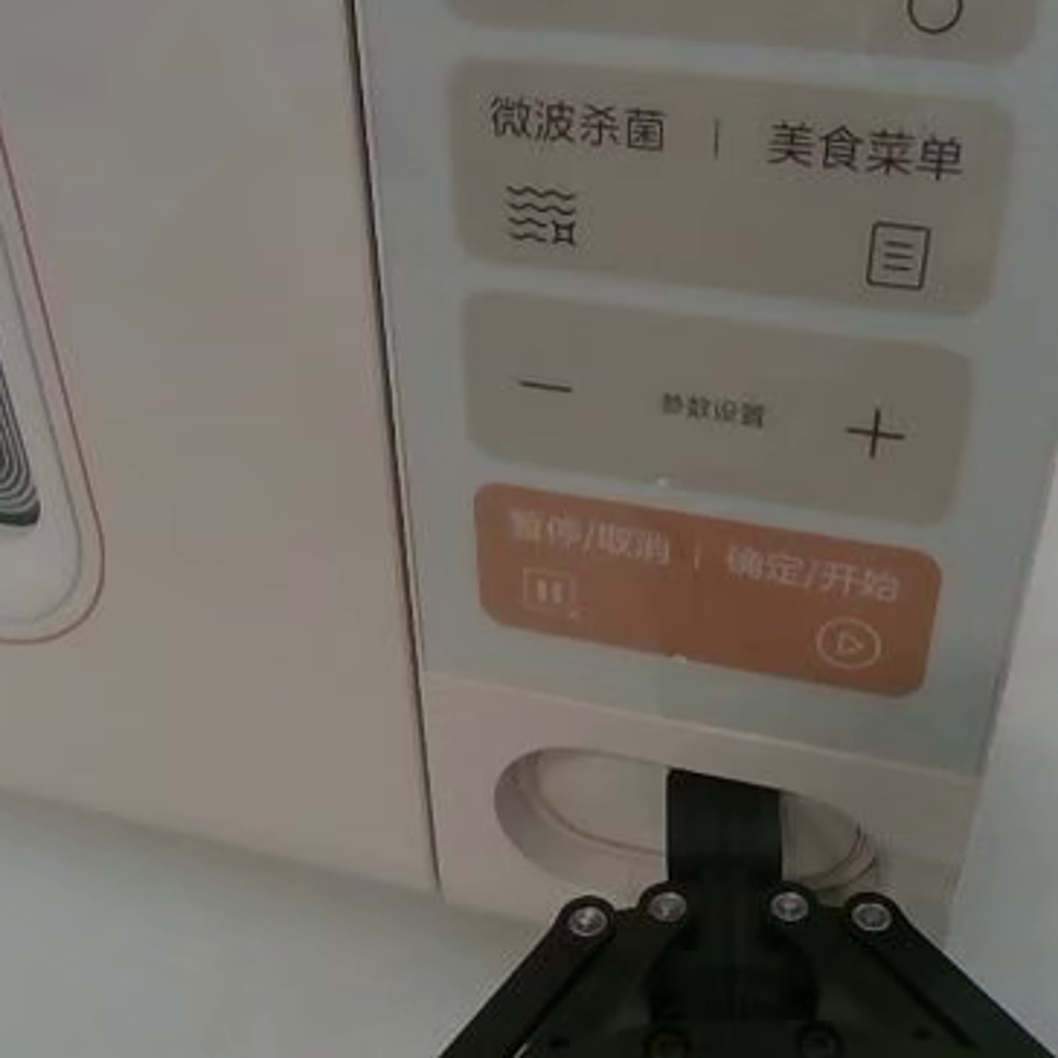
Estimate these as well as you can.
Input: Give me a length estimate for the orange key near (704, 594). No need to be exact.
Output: 6cm
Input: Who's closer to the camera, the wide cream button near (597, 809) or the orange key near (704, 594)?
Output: the orange key
